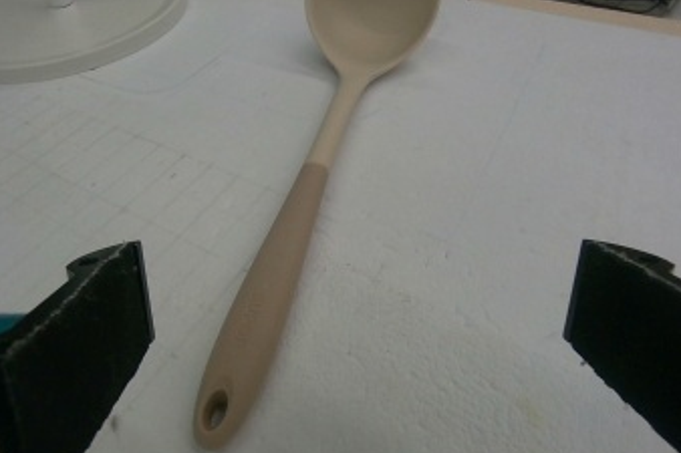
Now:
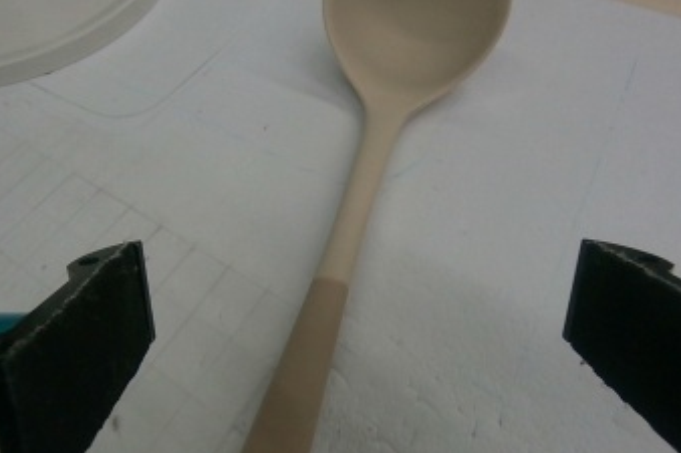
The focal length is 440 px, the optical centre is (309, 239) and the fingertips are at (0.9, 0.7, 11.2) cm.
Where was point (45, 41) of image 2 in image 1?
[90, 44]
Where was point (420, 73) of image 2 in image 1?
[378, 51]
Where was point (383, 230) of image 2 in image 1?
[353, 149]
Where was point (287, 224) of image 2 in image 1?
[281, 148]
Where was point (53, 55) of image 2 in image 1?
[96, 55]
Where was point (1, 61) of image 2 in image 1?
[57, 58]
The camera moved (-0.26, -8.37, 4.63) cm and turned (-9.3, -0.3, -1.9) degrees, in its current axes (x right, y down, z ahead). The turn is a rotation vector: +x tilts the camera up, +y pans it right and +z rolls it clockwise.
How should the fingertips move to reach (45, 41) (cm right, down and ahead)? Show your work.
In image 1: (90, 44)
Lens distortion: small
Without the rotation = (90, 44) rotated by (9.3, 0.3, 1.9) degrees = (81, -56)
Shift in y = -56 - 41 = -97 px
Pixels from centre = -56 - 239 = -295 px
Depth = (focal length * move down - pixels from centre * move ahead) / shift = (440 * (-8.37) - (-295) * 4.63) / (-97) = (-3682.8 - (-1365.85)) / (-97) = -2316.95 / (-97) = 23.9 cm
Right of the camera ≈ -14.6 cm
Down from the camera ≈ -10.8 cm
Offset = (right, down, depth) - fingertips = (-14.6, -10.8, 23.9) - (0.9, 0.7, 11.2) = (-15.5, -11.5, 12.7) cm
Is that point where the fingertips would close? no
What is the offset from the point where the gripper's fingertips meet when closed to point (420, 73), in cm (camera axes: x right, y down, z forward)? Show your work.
In image 1: (378, 51)
Lens distortion: small
Without the rotation = (378, 51) rotated by (9.3, 0.3, 1.9) degrees = (395, -38)
Shift in y = -38 - 73 = -111 px
Pixels from centre = -38 - 239 = -277 px
Depth = (focal length * move down - pixels from centre * move ahead) / shift = (440 * (-8.37) - (-277) * 4.63) / (-111) = (-3682.8 - (-1282.51)) / (-111) = -2400.29 / (-111) = 21.6 cm
Right of the camera = (x - centre x) * depth / focal length = (420 - 309) * 21.6 / 440 = 5.4 cm
Down from the camera = (y - centre y) * depth / focal length = (73 - 239) * 21.6 / 440 = -8.1 cm
Offset = (right, down, depth) - fingertips = (5.4, -8.1, 21.6) - (0.9, 0.7, 11.2) = (4.5, -8.8, 10.4) cm
Is that point where the fingertips would close? no
